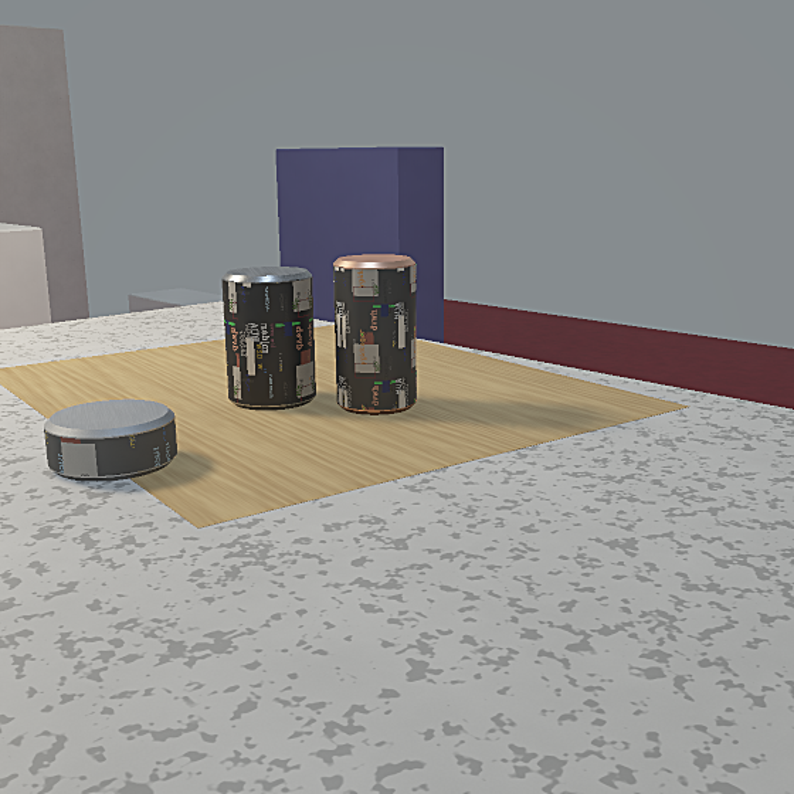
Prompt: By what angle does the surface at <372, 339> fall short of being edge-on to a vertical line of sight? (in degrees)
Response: About 0 degrees.

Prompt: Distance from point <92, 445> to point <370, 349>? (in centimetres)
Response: About 23.3 cm.

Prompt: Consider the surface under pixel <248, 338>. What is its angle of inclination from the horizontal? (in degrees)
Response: About 90 degrees.

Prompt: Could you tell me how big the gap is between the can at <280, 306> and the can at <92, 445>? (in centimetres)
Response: About 10.9 cm.

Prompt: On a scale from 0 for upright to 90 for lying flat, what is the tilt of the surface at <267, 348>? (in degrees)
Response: About 0 degrees.

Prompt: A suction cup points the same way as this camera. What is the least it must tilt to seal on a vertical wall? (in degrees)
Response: About 14 degrees.

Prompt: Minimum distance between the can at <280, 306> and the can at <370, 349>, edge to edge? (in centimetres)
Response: About 2.2 cm.

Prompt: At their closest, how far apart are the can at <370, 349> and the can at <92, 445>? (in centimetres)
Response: About 15.3 cm.

